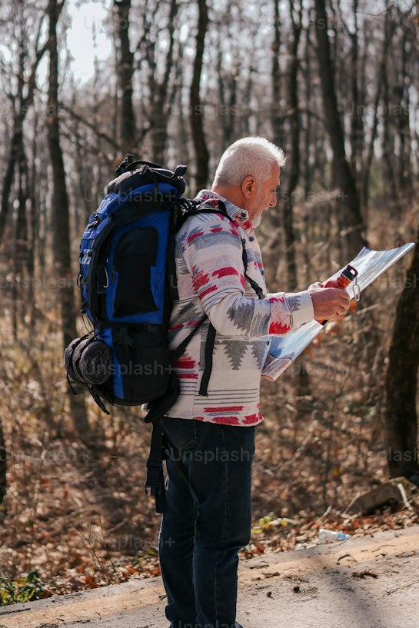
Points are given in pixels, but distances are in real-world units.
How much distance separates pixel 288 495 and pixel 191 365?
19.6 ft

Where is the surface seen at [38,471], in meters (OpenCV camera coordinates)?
(-1.79, 1.64, 10.51)

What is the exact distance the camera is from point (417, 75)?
107 ft

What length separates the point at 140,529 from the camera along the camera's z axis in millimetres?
9122

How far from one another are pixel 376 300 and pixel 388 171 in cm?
1908

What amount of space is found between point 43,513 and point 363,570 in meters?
5.66

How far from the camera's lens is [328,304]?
350 cm

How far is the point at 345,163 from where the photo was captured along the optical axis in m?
14.1

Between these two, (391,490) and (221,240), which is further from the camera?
(391,490)

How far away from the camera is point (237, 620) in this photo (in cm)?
431

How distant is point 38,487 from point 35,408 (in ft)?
7.37

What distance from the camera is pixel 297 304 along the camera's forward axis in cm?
347

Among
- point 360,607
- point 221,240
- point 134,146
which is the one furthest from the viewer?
point 134,146

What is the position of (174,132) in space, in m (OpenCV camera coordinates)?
(-1.66, -8.47, 44.98)

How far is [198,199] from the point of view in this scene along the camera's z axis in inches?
142

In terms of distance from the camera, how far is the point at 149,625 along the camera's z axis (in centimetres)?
424

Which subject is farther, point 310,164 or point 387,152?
point 310,164

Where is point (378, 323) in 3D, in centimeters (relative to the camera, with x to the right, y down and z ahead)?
(180, 10, 1034)

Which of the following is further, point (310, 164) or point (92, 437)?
point (310, 164)

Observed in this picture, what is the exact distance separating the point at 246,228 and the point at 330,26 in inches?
902

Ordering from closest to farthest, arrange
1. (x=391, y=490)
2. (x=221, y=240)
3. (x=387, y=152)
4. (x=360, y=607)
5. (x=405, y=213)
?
1. (x=221, y=240)
2. (x=360, y=607)
3. (x=391, y=490)
4. (x=405, y=213)
5. (x=387, y=152)

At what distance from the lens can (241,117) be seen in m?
33.1

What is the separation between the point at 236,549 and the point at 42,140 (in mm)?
35307
